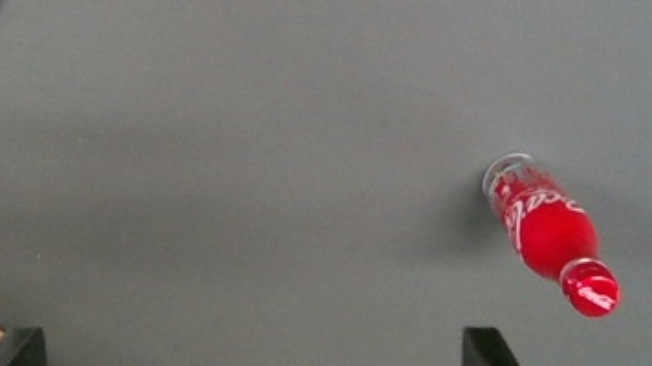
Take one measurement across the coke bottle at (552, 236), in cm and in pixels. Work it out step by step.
Physical span ≈ 5.0 cm
Edges: (526, 263), (581, 208)
Span in the image = sqrt((581 - 526)^2 + (263 - 208)^2) = 78 px
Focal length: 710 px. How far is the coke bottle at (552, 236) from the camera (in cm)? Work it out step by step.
Distance from the camera = focal length * physical span / span in the image = 710 * 5.0 / 78 = 45.5 cm
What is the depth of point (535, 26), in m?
0.54
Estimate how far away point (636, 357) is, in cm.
59.4
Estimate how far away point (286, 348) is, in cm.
60.3
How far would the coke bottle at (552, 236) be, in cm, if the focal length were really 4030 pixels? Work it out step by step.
Distance from the camera = focal length * physical span / span in the image = 4030 * 5.0 / 78 = 258.3 cm
